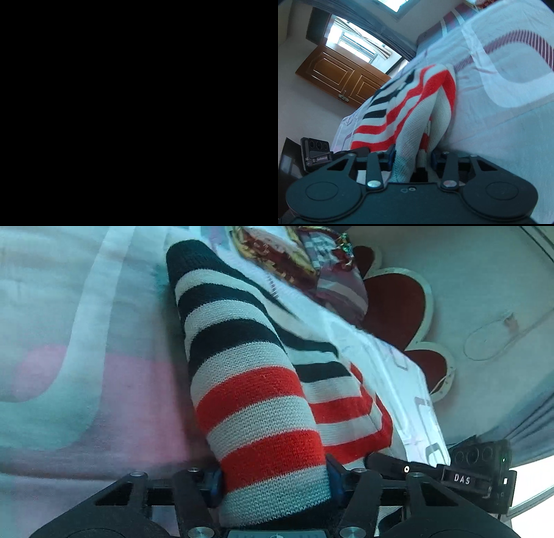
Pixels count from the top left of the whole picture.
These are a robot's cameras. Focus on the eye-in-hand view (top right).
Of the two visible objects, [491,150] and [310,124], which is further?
[310,124]

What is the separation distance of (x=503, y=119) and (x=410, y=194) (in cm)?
10.9

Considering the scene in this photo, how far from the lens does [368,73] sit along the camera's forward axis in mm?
2149

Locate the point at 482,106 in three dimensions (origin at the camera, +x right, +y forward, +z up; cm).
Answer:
(7.6, 13.1, 1.3)

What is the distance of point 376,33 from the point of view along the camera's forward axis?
138.6 cm

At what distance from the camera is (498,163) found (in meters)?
0.092

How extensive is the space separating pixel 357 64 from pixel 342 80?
17.24 inches

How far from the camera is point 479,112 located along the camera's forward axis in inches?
5.13

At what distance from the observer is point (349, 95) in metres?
1.856

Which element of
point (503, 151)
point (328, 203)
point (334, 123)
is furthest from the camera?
point (334, 123)

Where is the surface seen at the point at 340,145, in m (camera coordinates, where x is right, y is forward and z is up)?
(-0.476, 0.702, -0.175)

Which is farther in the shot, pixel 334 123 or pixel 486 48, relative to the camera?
pixel 334 123

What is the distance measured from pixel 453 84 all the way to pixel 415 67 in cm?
17.6

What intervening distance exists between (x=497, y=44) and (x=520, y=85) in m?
0.086

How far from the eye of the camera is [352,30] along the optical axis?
8.537ft

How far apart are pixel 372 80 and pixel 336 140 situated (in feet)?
5.287

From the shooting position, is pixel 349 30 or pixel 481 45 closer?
pixel 481 45

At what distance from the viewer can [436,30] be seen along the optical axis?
1.177 m

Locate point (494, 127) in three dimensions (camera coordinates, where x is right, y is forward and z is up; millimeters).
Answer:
(79, 109, -10)

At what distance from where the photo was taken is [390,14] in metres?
1.268

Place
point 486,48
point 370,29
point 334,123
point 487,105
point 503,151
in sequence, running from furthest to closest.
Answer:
point 334,123
point 370,29
point 486,48
point 487,105
point 503,151
